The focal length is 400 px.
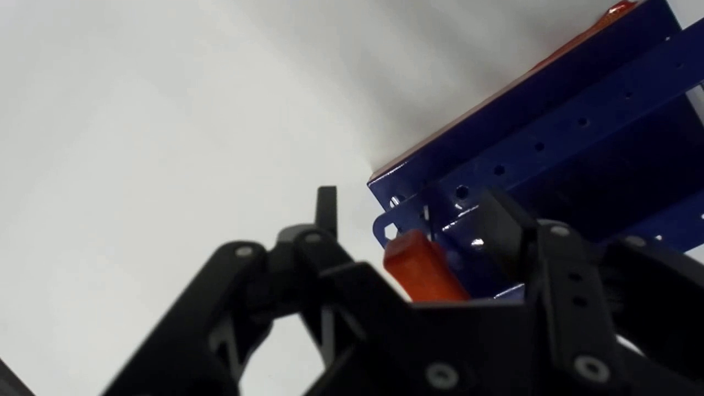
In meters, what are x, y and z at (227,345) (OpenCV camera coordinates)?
(-0.029, 0.033, 0.092)

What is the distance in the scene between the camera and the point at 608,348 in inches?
2.87

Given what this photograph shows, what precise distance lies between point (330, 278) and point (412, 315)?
24mm

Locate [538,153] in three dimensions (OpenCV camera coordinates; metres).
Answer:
(0.098, -0.024, 0.215)

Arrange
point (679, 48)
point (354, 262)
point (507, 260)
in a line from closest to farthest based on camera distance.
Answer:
point (354, 262) → point (507, 260) → point (679, 48)

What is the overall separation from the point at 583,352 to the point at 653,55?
0.603 ft

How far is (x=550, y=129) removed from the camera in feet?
0.69

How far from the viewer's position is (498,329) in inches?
3.42

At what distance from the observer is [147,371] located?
7.4 centimetres

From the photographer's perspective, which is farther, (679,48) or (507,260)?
(679,48)

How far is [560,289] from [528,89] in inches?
6.88

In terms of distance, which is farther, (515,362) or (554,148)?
(554,148)

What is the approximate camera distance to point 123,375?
0.242 ft

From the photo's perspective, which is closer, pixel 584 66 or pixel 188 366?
pixel 188 366

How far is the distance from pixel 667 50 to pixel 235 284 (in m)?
0.22

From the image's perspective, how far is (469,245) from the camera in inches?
9.52

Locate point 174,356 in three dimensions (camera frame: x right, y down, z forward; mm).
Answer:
(-34, 30, 77)

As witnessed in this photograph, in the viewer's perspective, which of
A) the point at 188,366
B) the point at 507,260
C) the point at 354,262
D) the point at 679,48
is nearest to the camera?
the point at 188,366

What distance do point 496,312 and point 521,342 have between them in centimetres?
1.0

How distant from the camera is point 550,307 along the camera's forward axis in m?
0.08

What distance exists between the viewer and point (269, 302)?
115mm

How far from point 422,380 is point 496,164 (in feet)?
0.57

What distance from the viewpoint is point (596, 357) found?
7.0cm
